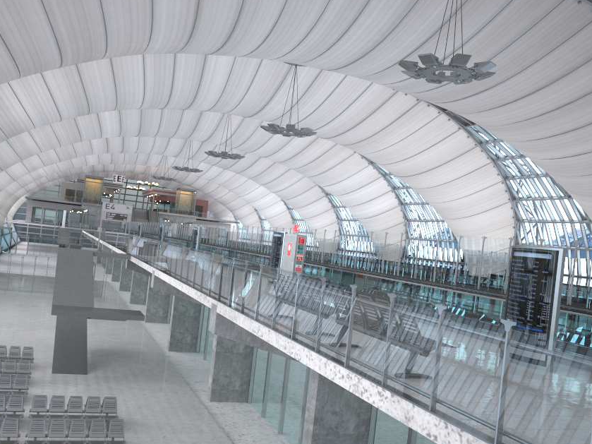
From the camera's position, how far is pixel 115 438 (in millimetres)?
18719

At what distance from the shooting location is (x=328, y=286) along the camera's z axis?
872cm

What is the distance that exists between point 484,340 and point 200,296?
37.3ft

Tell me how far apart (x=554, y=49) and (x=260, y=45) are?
1490 cm

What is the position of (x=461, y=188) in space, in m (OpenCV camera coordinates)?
(14.59, -2.96, 55.83)

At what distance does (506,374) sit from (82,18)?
25972 millimetres

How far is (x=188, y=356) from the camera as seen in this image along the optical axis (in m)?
32.9

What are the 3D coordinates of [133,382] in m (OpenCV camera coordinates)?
(-6.81, 6.69, 25.74)

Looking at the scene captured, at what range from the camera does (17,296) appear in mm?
48418

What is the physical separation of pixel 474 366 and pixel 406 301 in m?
1.32

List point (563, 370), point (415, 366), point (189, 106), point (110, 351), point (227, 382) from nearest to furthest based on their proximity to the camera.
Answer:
point (563, 370) → point (415, 366) → point (227, 382) → point (110, 351) → point (189, 106)

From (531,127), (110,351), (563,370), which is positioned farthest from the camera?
(531,127)

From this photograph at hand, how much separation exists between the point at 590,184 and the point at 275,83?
22802mm

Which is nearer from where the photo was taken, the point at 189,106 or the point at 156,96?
the point at 156,96

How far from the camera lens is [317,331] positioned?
8898 mm

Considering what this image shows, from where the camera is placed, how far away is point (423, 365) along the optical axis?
635 cm

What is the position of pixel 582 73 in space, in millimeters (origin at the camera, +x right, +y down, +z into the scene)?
(15044, -7812, 33730)

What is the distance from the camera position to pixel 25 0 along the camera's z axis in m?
24.5

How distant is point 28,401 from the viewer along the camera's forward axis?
21349mm

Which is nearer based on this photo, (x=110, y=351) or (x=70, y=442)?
(x=70, y=442)

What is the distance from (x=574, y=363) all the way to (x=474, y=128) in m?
48.0

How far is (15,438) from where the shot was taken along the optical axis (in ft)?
58.0

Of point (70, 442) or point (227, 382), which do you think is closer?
point (70, 442)
